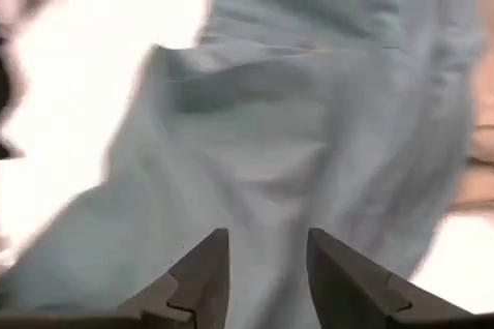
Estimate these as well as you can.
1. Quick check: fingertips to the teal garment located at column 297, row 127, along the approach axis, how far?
5.9 in
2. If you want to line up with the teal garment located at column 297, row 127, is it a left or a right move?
right
